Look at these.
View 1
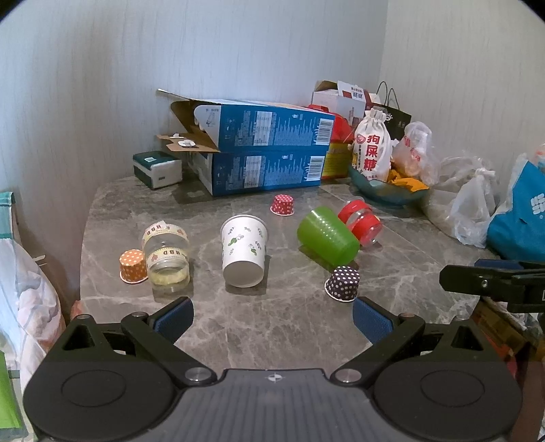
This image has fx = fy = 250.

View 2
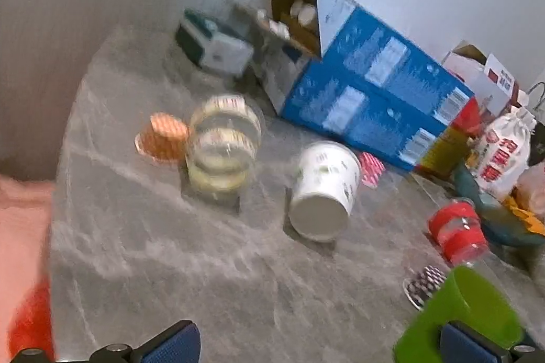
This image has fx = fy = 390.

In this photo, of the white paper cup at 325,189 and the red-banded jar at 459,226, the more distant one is the red-banded jar.
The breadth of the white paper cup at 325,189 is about 2.2 inches.
